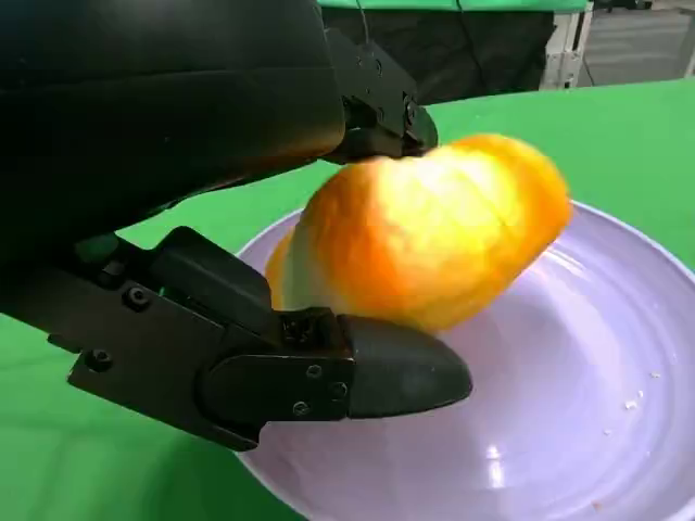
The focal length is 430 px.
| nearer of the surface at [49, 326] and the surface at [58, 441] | surface at [49, 326] |
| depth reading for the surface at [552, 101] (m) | 0.422 |
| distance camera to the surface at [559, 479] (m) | 0.136 |
